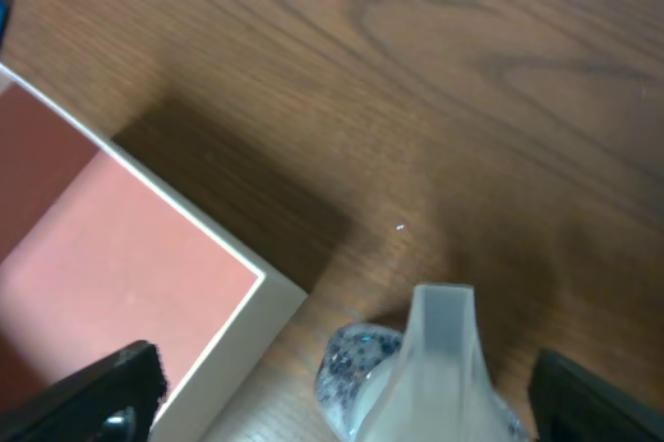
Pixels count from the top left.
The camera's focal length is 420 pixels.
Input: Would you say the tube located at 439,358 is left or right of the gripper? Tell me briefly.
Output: With the gripper as reference, the tube located at 439,358 sits to the right.
